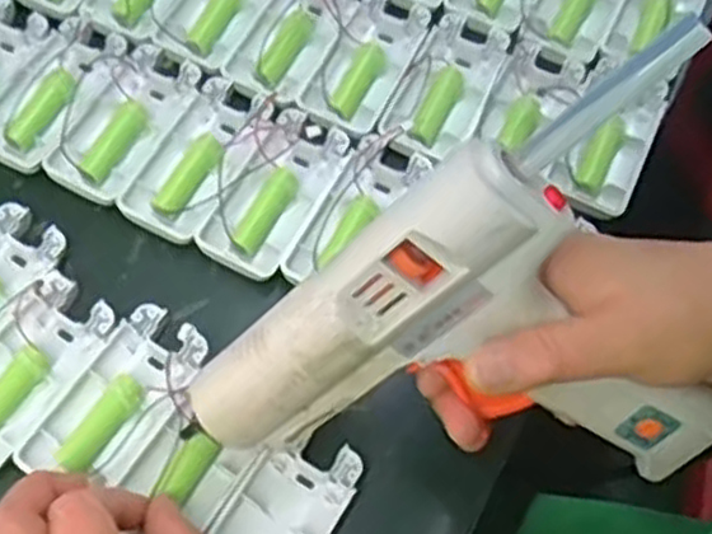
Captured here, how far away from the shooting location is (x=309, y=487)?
16.72 inches

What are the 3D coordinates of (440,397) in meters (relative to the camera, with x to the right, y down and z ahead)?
(0.035, 0.053, 0.380)

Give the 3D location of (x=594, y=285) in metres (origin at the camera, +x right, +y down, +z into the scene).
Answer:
(0.089, 0.007, 0.346)

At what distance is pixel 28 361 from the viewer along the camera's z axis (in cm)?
43.0

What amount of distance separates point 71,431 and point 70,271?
0.292ft

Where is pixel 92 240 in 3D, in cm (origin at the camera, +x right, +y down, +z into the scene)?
(-13.6, -1.3, 47.2)

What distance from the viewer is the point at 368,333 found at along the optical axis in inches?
13.68

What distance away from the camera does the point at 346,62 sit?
533 mm

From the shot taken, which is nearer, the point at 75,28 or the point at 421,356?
the point at 421,356

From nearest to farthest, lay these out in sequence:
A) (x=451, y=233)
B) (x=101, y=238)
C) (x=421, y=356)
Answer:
(x=451, y=233) < (x=421, y=356) < (x=101, y=238)

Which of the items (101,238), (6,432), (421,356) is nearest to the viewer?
(421,356)

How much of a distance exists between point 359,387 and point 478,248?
87mm

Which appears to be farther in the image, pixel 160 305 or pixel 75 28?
pixel 75 28

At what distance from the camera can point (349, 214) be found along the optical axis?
47.9 cm

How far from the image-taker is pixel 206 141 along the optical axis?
48.5cm

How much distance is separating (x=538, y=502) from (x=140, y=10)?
0.40m

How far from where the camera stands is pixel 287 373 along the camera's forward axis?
1.179 ft

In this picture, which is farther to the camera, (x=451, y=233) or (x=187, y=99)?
(x=187, y=99)

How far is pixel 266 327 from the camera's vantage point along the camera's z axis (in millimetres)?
367

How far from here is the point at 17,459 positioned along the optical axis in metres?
0.41

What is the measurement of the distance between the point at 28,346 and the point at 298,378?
0.15 metres

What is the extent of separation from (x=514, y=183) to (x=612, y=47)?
0.27 metres

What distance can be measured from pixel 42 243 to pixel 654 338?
0.29 m
